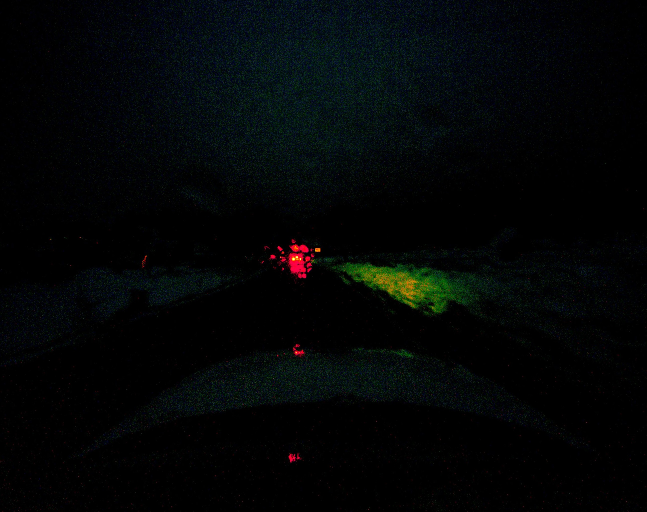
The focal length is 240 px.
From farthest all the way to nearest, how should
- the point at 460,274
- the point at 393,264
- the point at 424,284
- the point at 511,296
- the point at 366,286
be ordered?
the point at 393,264, the point at 366,286, the point at 424,284, the point at 460,274, the point at 511,296

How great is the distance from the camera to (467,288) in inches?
216

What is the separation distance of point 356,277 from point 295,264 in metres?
31.0

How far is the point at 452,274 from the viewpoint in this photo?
687 centimetres

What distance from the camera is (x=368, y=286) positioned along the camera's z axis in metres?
10.6

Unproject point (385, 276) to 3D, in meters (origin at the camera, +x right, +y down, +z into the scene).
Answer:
(2.57, 0.98, 10.93)

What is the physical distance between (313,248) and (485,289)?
36360 mm

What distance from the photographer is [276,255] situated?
73011 mm

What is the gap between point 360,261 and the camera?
21952mm

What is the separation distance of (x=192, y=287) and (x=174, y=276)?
17635 millimetres

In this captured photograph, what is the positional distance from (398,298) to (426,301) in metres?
1.47

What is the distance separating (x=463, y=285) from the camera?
225 inches

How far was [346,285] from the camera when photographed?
41.9 ft

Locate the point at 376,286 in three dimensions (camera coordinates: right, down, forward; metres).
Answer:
(1.96, 1.29, 9.83)

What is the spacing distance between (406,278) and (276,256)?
57.9 metres

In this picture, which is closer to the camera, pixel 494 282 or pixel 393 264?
pixel 494 282

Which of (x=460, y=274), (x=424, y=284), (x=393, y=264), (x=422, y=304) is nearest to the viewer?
(x=422, y=304)

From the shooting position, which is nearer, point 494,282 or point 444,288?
point 494,282

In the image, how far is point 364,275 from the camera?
13780 mm

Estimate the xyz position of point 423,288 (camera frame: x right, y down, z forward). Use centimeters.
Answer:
(270, 94, 682)

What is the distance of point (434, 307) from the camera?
5292mm

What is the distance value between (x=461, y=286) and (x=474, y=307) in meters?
1.22

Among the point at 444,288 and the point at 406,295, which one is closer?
the point at 444,288
